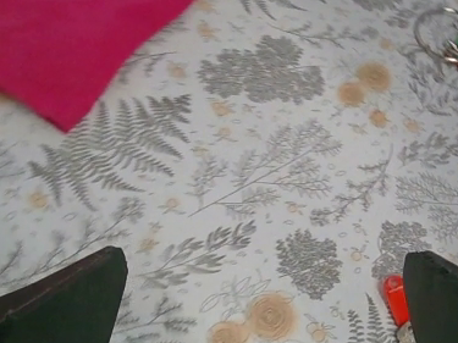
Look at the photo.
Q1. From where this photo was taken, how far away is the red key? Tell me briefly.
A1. About 41.1cm.

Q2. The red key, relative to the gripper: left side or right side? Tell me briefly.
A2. The red key? right.

